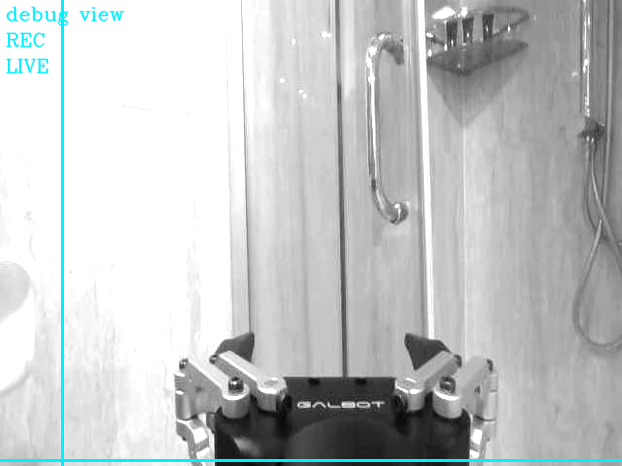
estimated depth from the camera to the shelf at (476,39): 102.1 cm
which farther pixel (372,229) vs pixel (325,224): pixel (325,224)
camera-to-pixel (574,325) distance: 88.8 cm
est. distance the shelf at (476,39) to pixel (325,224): 90.4 cm
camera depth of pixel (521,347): 102.0 cm
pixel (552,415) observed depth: 94.3 cm
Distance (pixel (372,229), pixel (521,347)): 92.6 cm
